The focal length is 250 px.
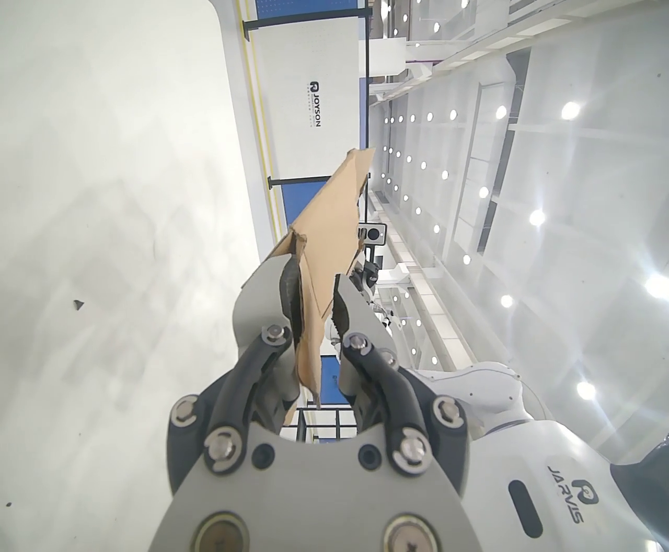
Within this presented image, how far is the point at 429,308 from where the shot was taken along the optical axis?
5.980 m

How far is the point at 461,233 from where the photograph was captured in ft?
18.273

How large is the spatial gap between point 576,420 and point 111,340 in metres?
5.287

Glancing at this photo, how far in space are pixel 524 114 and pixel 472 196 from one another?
1.614 meters

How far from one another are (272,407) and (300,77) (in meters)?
3.092

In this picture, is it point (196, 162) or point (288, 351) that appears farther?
point (196, 162)

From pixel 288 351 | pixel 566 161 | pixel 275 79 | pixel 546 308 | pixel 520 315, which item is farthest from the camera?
pixel 520 315

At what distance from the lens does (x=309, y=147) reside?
8.882 ft

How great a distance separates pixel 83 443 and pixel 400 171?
8540 mm

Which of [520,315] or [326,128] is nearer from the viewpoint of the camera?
[326,128]

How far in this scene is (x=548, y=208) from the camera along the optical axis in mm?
3643

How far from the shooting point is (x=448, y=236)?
581.3 centimetres

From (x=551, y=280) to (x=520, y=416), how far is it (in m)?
4.526

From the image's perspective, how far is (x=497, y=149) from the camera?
4407 millimetres

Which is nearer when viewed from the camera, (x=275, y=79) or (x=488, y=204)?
(x=275, y=79)

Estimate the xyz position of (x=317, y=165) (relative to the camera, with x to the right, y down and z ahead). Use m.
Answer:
(-0.024, -1.297, 2.806)

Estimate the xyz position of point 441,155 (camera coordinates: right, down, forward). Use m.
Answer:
(2.941, -3.014, 5.884)

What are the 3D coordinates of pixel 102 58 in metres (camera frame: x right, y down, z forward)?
(-0.184, -0.188, 0.188)

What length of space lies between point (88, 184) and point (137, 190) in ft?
0.178

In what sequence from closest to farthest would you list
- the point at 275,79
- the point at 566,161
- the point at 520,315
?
1. the point at 275,79
2. the point at 566,161
3. the point at 520,315

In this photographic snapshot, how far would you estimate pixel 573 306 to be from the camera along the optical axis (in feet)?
11.001

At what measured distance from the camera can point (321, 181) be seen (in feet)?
9.358

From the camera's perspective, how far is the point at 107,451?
0.635 feet
